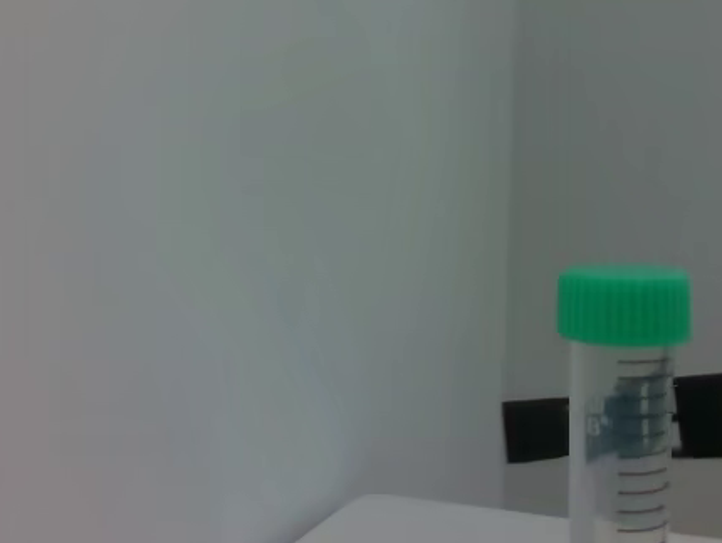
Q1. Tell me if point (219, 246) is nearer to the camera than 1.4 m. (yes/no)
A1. yes

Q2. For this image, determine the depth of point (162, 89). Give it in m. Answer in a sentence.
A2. I'd say 0.591 m.

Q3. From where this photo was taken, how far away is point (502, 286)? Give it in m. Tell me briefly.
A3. Close to 1.118 m.

